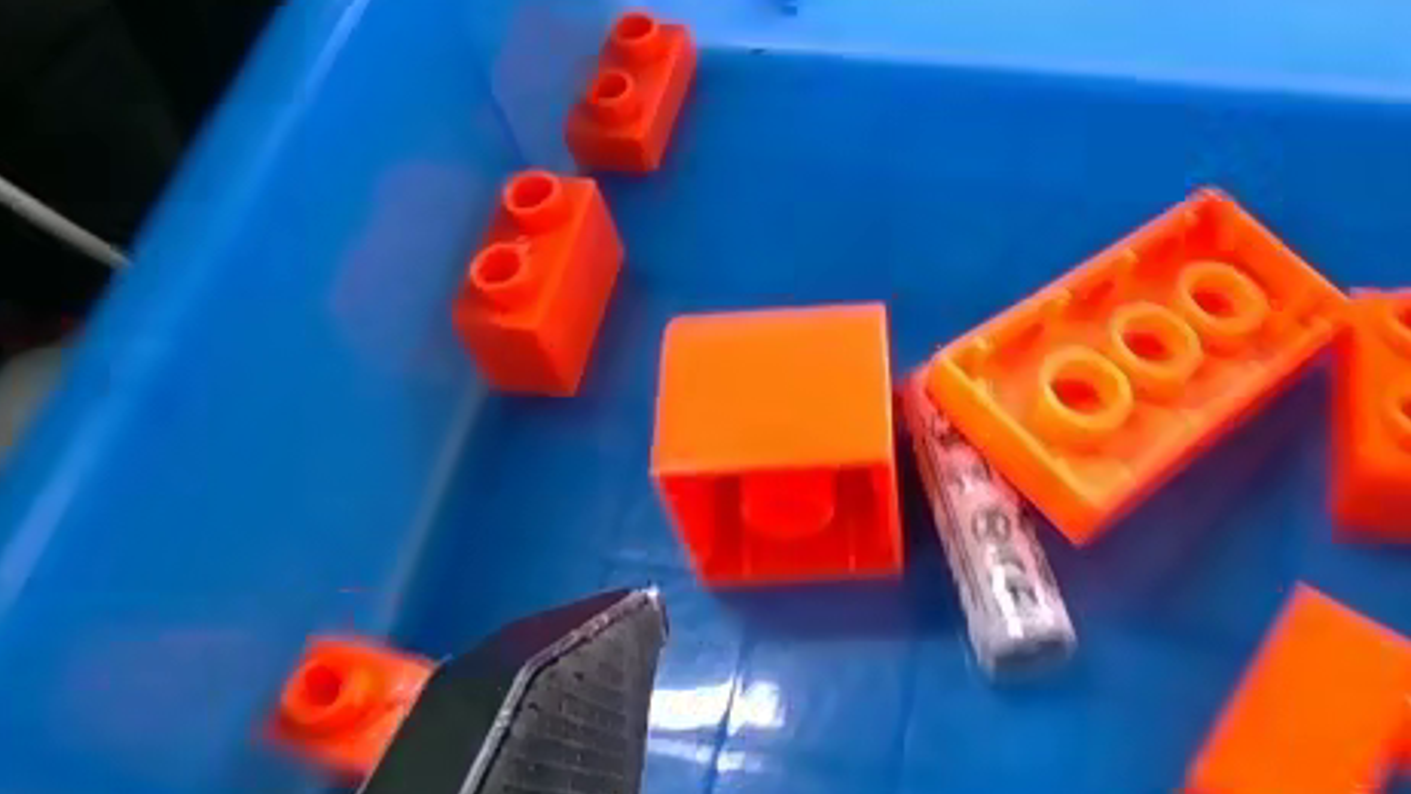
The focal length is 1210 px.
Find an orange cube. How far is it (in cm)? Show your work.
Position in the image: (774, 407)
Endpoints: (763, 313), (782, 581)
Apparent size = √((782 - 763)² + (581 - 313)²) = 269 px
True size ≈ 4.0 cm
Distance = focal length · true size / apparent size = 1210 · 4.0 / 269 = 18.0 cm
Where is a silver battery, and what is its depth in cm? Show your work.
Position in the image: (1009, 597)
Endpoints: (951, 424), (1035, 673)
Apparent size = √((1035 - 951)² + (673 - 424)²) = 263 px
True size ≈ 4.0 cm
Distance = focal length · true size / apparent size = 1210 · 4.0 / 263 = 18.4 cm
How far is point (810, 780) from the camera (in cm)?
17.2
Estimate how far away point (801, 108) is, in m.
0.23
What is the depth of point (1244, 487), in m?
0.19
